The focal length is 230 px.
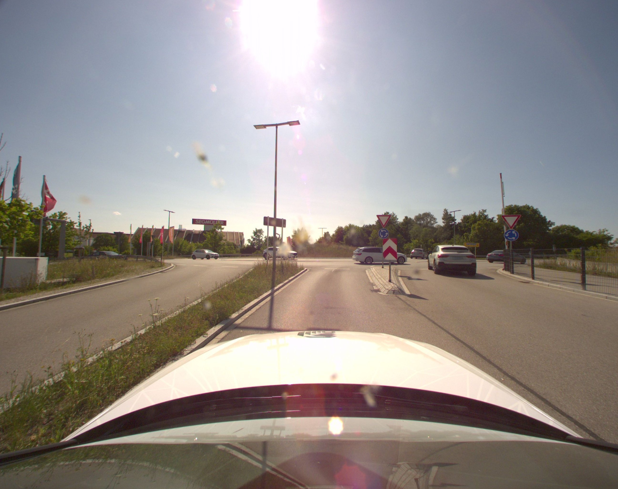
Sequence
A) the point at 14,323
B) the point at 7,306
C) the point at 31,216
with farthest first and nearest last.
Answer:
the point at 31,216 → the point at 7,306 → the point at 14,323

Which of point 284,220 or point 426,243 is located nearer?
point 284,220

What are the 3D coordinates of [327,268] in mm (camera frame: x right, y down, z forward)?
(884, 1614, 14735)

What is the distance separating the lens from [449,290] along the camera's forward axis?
24.7 feet

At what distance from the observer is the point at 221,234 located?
62320mm

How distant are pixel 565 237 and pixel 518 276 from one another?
61.3 meters

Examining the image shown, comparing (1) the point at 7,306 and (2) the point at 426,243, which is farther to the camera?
(2) the point at 426,243

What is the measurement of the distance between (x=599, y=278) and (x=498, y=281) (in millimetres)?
6060

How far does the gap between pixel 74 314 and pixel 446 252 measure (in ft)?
44.9

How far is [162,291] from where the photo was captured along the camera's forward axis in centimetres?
775

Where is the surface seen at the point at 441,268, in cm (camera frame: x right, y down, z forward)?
(651, 130, 1179)

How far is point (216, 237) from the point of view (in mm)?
59356

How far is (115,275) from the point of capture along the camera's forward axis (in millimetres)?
12801

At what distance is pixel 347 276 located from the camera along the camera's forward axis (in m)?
11.0

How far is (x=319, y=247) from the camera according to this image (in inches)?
1545

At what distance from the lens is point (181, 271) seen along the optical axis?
541 inches

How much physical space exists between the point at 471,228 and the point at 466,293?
2608 inches

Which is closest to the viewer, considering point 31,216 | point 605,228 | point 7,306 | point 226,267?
point 7,306

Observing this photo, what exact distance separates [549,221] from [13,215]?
3290 inches

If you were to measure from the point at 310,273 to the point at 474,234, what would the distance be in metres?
52.7

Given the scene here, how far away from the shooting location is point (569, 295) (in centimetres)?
655

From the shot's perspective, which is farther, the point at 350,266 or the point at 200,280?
the point at 350,266

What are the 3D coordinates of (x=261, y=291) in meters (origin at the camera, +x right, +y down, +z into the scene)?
(-1.56, 1.44, 6.92)
